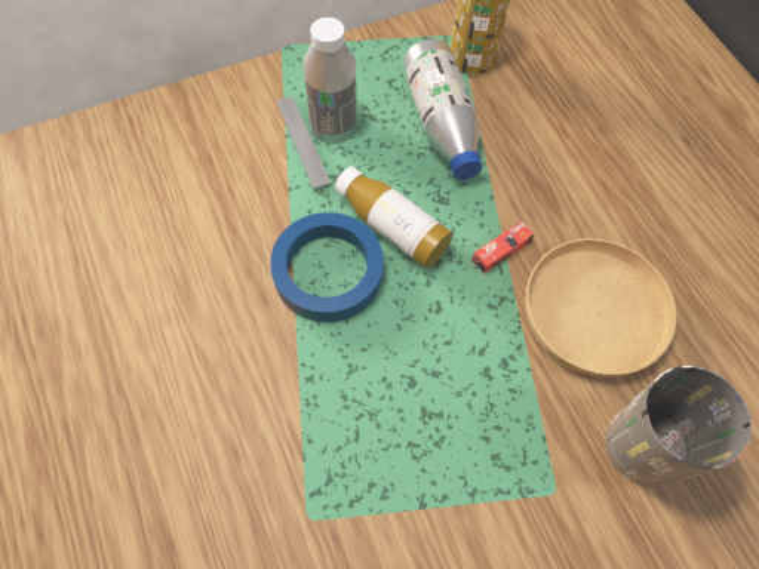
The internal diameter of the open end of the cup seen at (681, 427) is 0.07 metres.
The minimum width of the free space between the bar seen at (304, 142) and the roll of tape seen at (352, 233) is 0.04 metres.
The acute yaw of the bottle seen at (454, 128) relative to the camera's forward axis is 16 deg.
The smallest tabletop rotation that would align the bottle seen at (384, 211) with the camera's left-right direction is 42 deg.
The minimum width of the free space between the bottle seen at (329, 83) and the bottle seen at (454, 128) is 0.06 metres.
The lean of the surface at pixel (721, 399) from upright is 2 deg.
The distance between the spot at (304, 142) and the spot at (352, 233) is 0.13 metres.
